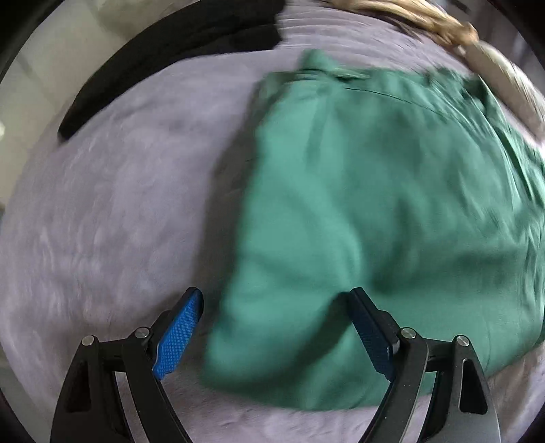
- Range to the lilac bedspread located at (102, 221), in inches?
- 5.6 inches
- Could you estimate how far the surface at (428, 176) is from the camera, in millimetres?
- 119 millimetres
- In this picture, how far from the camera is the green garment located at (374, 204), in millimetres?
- 120 millimetres
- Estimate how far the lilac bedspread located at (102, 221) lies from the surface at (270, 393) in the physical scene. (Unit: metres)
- 0.188 metres
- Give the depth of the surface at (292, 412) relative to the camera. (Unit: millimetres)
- 103 millimetres
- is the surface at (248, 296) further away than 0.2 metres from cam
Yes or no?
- no
